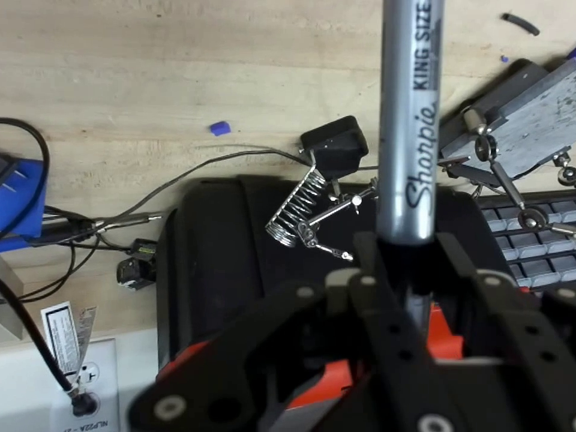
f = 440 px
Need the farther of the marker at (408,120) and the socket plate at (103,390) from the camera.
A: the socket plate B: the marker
A
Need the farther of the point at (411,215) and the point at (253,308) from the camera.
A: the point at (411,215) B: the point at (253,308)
A
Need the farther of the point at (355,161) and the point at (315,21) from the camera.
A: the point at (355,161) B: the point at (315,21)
A
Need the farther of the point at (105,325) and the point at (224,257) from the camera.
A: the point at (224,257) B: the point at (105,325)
B
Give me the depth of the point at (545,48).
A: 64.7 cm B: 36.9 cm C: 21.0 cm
B
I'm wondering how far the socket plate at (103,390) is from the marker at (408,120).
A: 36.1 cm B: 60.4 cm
B
